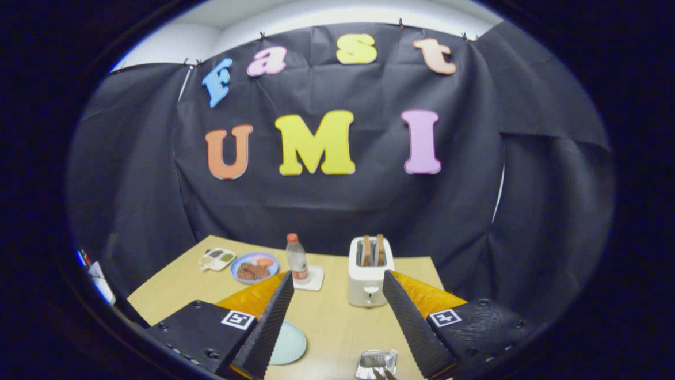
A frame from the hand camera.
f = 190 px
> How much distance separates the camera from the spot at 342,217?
The spot at 342,217 has a depth from the camera of 31.8 inches.
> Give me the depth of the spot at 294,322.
From the look of it, the spot at 294,322 is 14.8 inches from the camera.
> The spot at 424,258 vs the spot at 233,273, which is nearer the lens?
From the camera's viewpoint, the closer of the spot at 424,258 and the spot at 233,273 is the spot at 233,273.
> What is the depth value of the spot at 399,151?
The estimated depth of the spot at 399,151 from the camera is 27.7 inches.
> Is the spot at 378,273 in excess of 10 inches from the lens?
yes
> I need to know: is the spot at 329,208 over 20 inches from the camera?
yes
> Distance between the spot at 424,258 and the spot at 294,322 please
The segment joining the spot at 424,258 and the spot at 294,322 has a length of 23.0 inches.
